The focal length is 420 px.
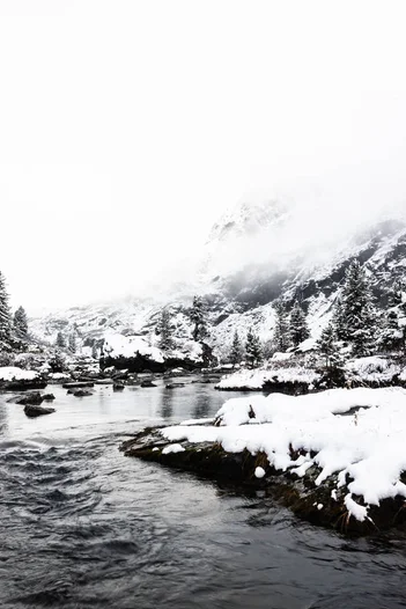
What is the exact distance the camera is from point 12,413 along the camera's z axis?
24463 millimetres

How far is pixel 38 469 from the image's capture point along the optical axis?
42.1 ft

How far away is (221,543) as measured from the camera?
7.56m

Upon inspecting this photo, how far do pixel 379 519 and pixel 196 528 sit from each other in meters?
3.36

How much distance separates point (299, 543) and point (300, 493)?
186 cm

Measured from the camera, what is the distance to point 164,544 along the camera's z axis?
754 centimetres

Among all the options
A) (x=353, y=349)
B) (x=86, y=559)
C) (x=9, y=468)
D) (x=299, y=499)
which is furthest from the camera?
(x=353, y=349)

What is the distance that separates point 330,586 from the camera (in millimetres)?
6033

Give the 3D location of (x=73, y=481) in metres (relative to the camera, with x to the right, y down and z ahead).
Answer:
(-3.52, 4.80, 11.59)

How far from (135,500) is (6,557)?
332 cm

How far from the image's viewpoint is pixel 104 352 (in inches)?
3049

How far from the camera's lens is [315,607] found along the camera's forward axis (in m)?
5.53

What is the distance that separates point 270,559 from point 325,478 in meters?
2.60

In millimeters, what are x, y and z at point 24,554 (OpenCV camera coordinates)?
(-2965, 4148, 7119)

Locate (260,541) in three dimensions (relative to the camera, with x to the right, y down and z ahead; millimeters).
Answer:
(1016, 4178, 7638)

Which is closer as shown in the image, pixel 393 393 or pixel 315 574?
pixel 315 574

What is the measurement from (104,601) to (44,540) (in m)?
2.52

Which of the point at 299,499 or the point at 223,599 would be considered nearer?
the point at 223,599

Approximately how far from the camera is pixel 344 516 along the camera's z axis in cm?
793

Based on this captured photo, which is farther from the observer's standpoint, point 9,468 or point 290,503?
point 9,468

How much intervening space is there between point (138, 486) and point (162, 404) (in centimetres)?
1946

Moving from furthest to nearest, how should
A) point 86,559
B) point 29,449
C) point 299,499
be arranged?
point 29,449
point 299,499
point 86,559

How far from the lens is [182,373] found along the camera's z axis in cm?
7321
